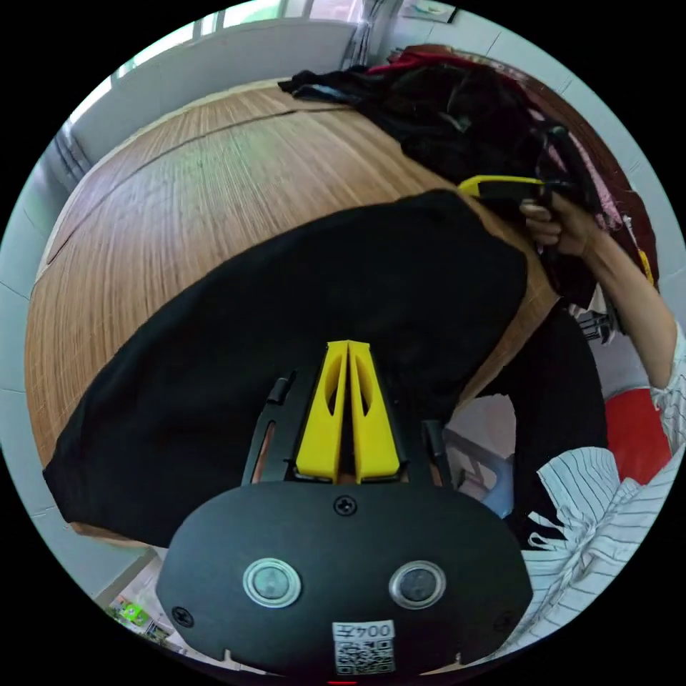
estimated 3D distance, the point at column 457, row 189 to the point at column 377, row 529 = 57.9 cm.
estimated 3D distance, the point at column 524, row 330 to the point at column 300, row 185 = 47.7 cm.
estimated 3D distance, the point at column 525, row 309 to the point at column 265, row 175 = 55.0 cm.
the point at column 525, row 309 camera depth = 29.4 cm.
